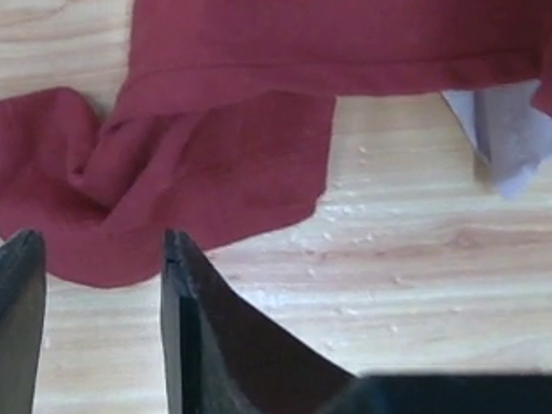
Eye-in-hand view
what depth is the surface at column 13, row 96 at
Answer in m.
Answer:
About 0.272 m.
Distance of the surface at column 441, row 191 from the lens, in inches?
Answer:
Approximately 12.1 in.
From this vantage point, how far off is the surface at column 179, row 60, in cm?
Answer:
23.2 cm, roughly.
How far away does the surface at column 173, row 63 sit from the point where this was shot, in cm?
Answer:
23.2 cm.
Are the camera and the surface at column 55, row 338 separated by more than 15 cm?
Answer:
yes
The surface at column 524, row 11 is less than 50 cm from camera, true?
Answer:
yes
